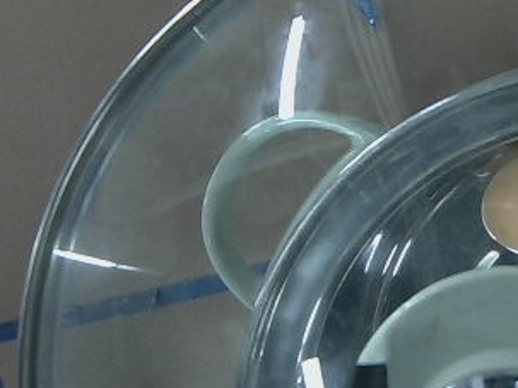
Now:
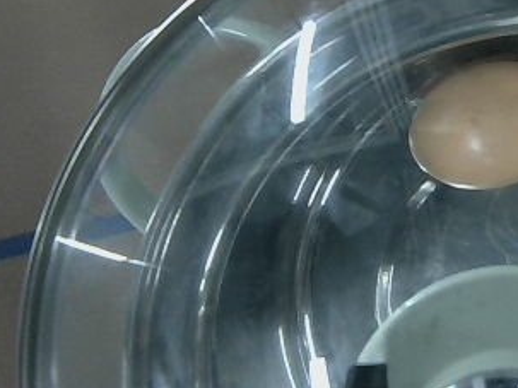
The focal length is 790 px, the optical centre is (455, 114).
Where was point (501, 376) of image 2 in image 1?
moved
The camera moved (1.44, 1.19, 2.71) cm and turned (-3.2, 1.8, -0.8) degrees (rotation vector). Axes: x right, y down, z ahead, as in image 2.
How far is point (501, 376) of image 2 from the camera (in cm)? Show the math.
Same point in image 1: it moved, so can't triangulate
Depth ≈ 14.3 cm
